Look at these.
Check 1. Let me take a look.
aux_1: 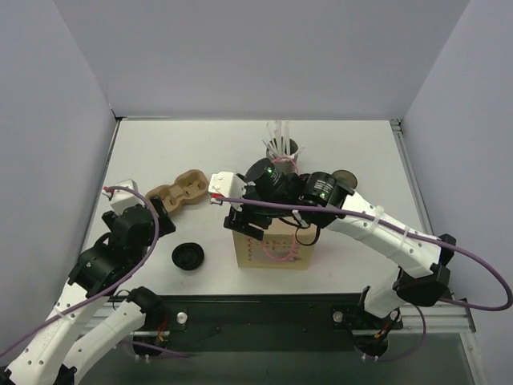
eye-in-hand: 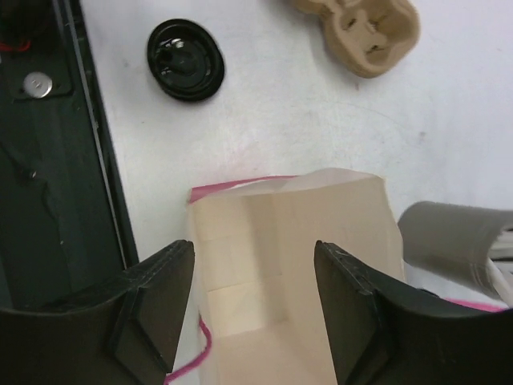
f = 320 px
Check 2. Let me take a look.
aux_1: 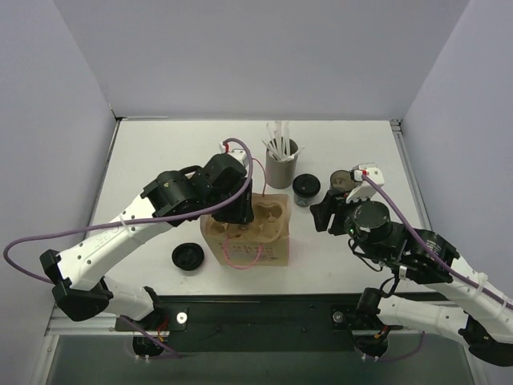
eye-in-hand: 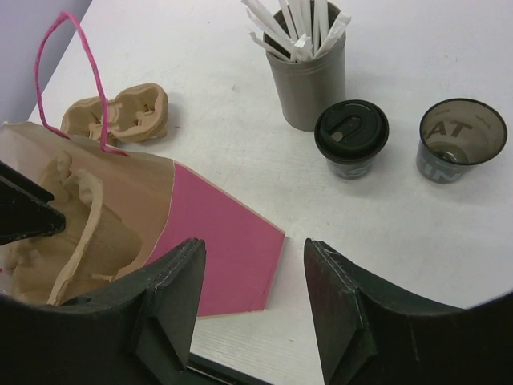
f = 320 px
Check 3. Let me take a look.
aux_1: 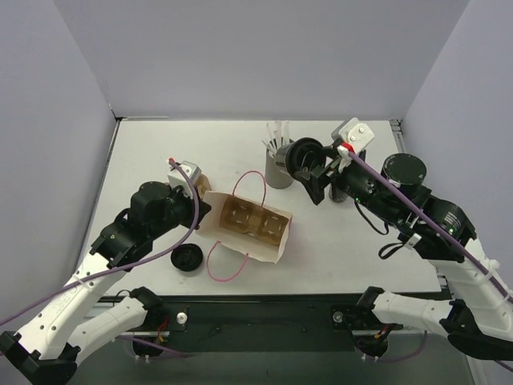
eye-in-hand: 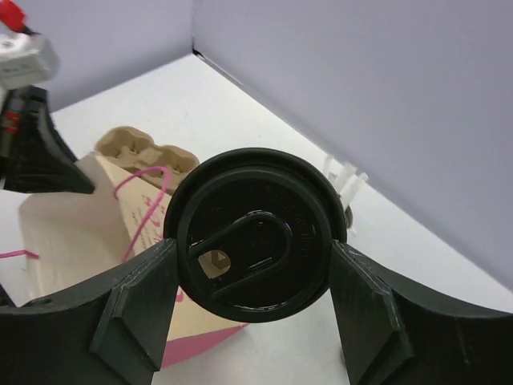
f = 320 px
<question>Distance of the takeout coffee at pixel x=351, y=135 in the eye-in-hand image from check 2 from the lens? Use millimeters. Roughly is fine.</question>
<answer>377 mm</answer>
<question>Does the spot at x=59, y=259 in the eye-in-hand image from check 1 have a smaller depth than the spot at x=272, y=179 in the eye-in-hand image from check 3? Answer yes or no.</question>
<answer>No</answer>
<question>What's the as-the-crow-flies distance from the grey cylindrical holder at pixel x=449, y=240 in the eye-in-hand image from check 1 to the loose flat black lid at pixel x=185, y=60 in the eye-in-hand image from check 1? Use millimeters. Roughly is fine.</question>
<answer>390 mm</answer>
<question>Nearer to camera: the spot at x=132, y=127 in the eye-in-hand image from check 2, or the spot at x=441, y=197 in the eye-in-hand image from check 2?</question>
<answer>The spot at x=441, y=197 in the eye-in-hand image from check 2</answer>
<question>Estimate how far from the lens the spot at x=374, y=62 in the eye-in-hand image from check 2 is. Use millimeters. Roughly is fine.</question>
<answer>531 mm</answer>
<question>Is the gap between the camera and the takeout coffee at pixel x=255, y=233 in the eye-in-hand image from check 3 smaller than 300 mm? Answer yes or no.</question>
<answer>Yes</answer>
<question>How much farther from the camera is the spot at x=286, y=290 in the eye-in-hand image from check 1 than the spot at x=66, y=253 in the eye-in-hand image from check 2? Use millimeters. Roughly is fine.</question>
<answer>209 mm</answer>
